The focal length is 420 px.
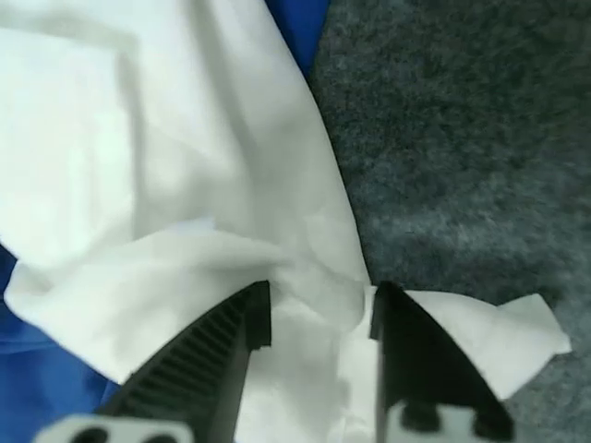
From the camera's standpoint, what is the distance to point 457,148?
0.138m

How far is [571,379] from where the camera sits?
16.0 centimetres

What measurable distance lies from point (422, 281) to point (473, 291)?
1.8 cm

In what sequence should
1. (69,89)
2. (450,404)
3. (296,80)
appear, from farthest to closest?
1. (296,80)
2. (69,89)
3. (450,404)

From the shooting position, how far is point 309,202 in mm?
142

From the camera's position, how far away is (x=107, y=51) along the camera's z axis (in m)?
0.101

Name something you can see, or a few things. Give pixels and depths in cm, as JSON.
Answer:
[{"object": "white shirt", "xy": [166, 185], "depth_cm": 11.7}]

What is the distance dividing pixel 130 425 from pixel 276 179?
8.3cm

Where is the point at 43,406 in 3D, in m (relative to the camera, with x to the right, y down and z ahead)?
(-0.098, 0.072, 0.163)

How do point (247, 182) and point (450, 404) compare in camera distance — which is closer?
point (450, 404)

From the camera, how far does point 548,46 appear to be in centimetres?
12.5

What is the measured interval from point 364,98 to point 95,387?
5.64 inches

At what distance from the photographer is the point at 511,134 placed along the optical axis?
0.442ft

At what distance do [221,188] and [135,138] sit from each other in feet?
0.089

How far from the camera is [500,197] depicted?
141mm

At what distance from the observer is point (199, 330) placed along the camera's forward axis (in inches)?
4.18

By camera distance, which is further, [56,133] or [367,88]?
[367,88]

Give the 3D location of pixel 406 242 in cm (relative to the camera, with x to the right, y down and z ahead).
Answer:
(4.1, 0.7, 15.0)
